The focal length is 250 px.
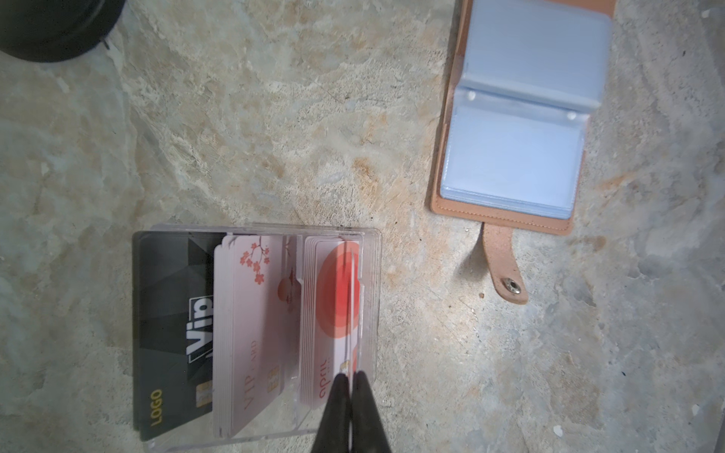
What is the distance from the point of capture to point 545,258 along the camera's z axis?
0.613 feet

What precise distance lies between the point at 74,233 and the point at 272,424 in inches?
7.23

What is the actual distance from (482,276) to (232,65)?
222 millimetres

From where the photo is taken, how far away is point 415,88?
0.583 ft

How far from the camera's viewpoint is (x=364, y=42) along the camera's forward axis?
6.88 inches

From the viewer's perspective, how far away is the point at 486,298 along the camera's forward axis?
186 millimetres

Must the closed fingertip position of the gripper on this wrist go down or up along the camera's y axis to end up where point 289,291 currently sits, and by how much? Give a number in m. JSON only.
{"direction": "up", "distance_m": 0.024}

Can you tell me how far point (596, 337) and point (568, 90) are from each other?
6.76 inches

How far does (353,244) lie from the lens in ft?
0.494

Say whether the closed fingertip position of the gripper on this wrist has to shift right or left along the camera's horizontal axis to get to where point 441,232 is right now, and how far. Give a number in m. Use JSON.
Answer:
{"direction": "right", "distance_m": 0.065}

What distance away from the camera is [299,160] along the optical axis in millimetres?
176

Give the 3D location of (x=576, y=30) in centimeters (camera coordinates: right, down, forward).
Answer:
(15.8, -13.7, 17.8)

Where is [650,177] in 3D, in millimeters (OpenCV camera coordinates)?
(222, -42, 188)

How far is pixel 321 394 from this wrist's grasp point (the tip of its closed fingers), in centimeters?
5.4

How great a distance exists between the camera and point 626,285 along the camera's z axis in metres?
0.191

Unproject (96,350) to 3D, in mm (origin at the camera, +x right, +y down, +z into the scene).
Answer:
(-176, 73, 175)

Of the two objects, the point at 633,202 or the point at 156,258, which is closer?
the point at 156,258

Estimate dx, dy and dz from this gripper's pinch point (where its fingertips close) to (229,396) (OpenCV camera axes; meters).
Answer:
(-0.055, 0.017, 0.020)

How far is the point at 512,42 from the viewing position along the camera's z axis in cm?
17.8

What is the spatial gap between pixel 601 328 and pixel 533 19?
218 mm

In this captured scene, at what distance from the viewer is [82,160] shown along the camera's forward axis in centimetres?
17.0

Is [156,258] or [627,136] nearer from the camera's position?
[156,258]

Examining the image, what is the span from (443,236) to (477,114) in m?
0.084

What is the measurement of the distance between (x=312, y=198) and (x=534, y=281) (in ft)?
0.565
